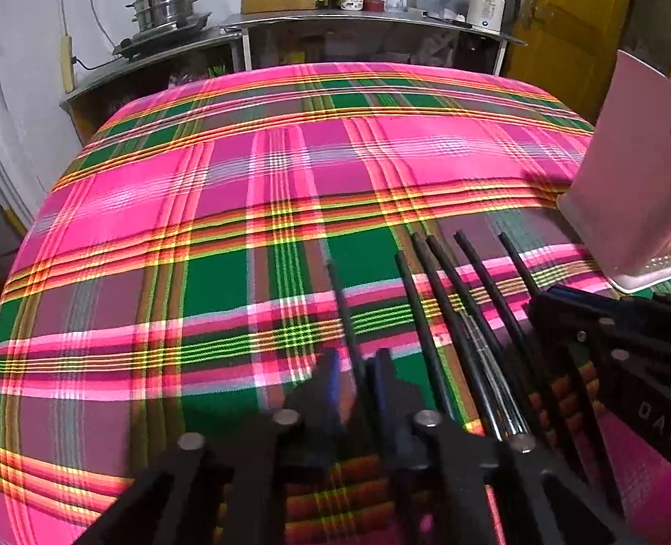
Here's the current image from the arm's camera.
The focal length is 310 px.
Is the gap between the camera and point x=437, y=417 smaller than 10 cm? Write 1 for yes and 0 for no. 1
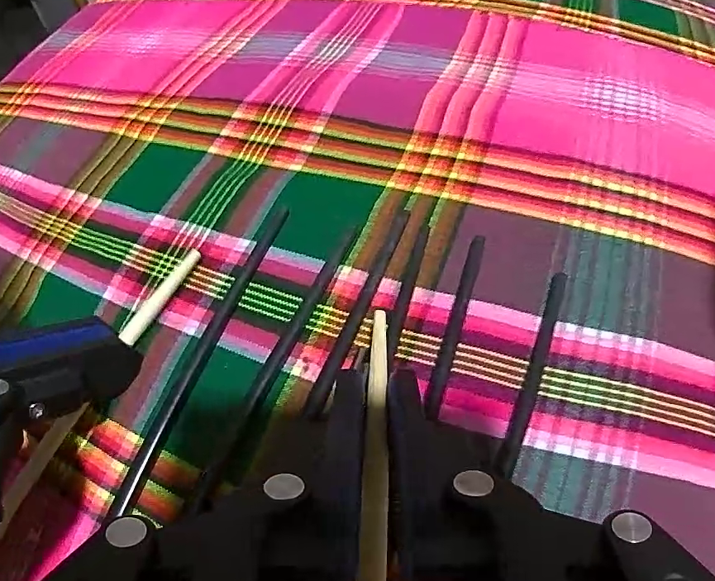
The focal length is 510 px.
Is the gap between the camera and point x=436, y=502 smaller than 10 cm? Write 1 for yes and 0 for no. 1
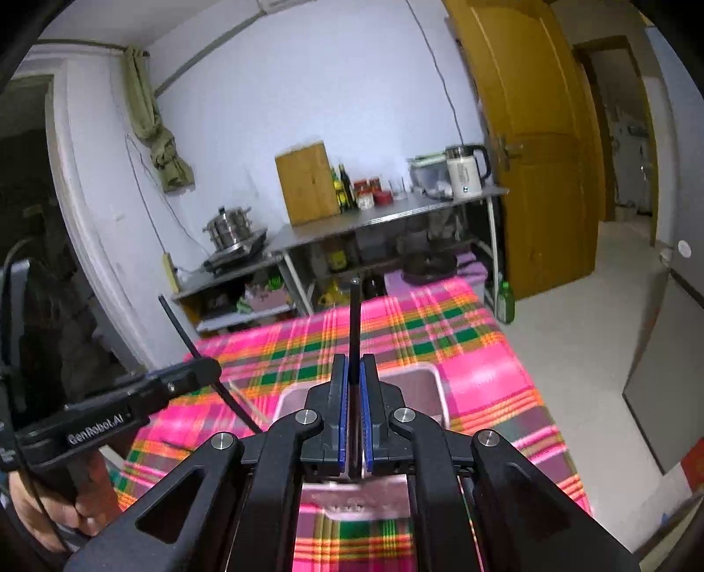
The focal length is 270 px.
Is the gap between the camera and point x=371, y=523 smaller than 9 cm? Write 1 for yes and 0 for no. 0
